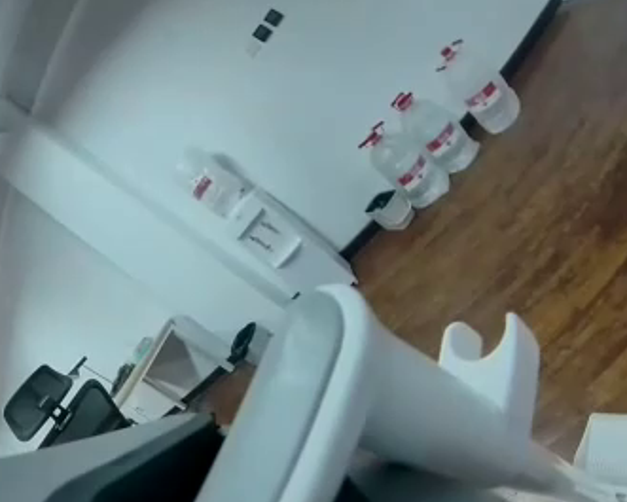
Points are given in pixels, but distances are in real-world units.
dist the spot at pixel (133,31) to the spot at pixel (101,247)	1.51 m
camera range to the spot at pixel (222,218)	1.74 m
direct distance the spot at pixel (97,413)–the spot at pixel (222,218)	1.32 m
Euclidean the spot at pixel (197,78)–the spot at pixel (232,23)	0.40 m
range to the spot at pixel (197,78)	1.55 m
